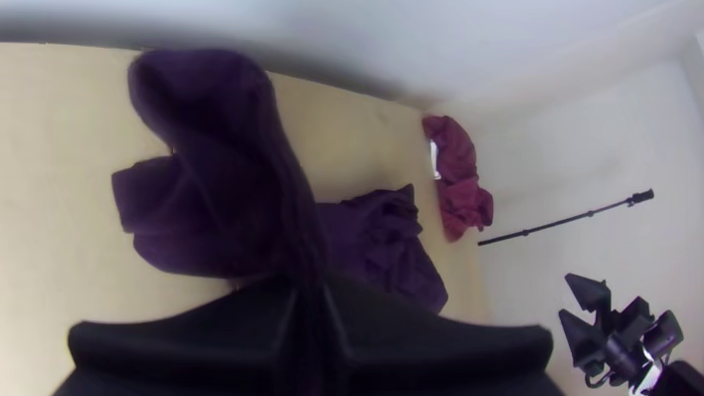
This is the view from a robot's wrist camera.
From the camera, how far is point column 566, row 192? Point column 566, row 192 sits about 1.597 m away.
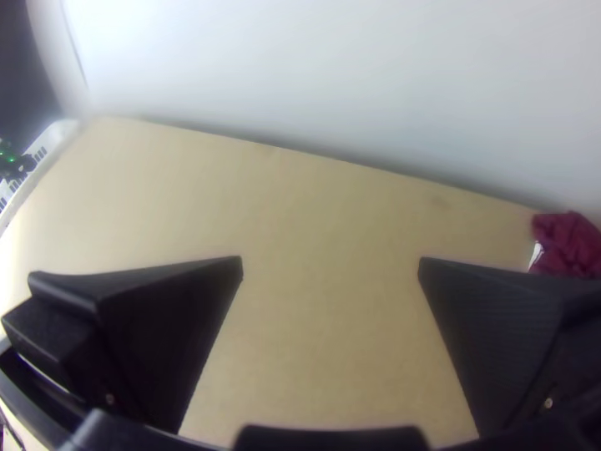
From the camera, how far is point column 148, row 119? Point column 148, row 119 sits about 0.778 m away.
